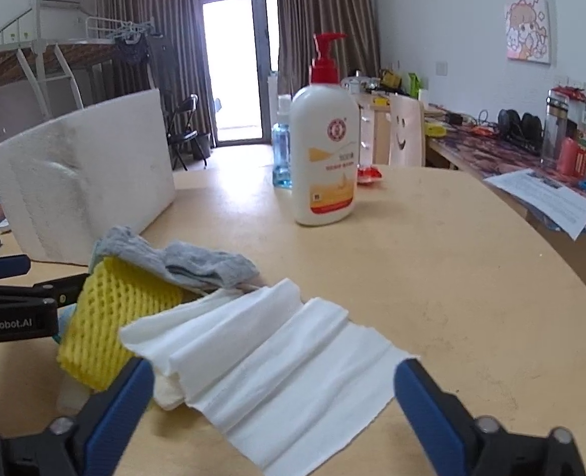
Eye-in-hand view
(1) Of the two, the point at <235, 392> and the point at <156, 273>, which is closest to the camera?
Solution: the point at <235, 392>
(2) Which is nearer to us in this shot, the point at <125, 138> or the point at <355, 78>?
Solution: the point at <125, 138>
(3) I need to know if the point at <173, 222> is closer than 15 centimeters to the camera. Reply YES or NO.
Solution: NO
